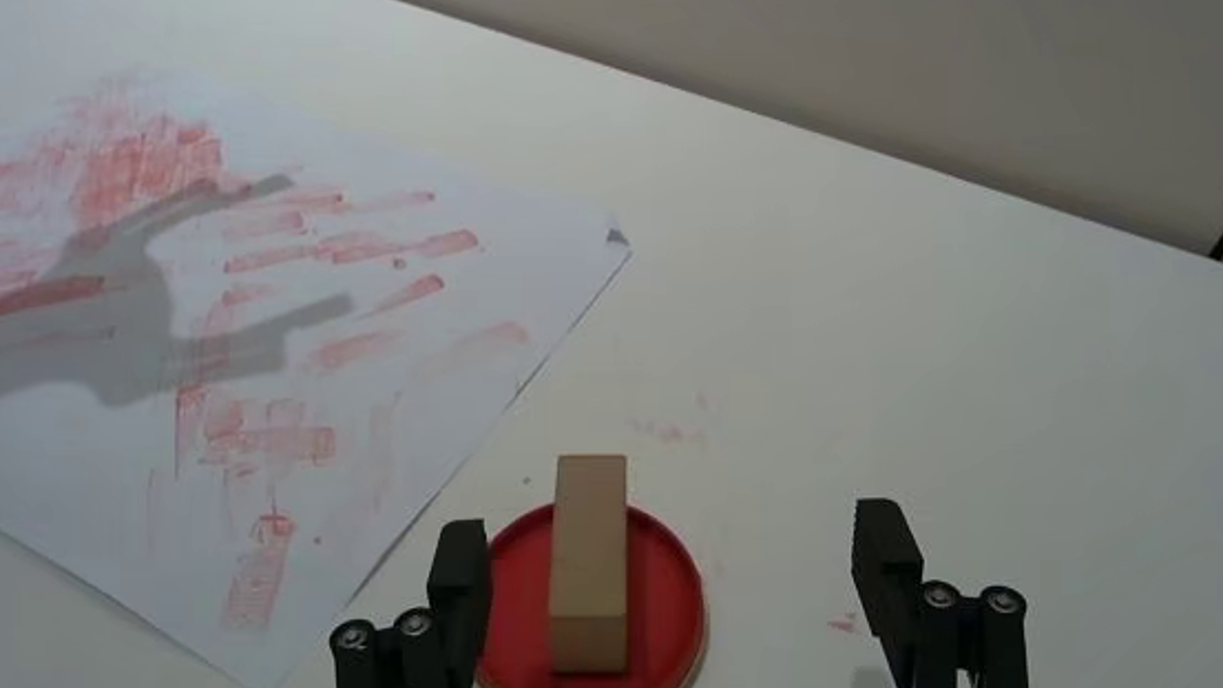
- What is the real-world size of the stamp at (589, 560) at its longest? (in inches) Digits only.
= 2.1
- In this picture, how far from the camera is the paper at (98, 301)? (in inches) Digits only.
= 12.7
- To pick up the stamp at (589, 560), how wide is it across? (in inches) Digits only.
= 0.7
